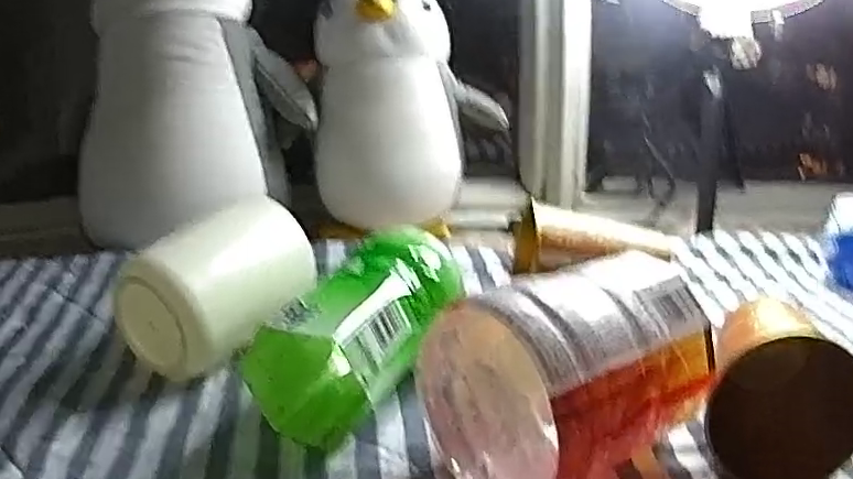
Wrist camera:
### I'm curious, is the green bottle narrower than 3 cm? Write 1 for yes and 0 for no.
0

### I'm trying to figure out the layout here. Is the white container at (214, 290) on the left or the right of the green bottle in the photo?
left

